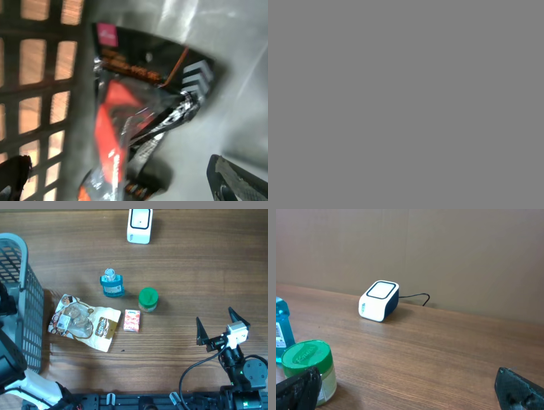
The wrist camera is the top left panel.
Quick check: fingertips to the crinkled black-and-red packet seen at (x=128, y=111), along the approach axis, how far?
29 mm
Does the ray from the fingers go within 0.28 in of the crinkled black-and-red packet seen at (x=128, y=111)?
No
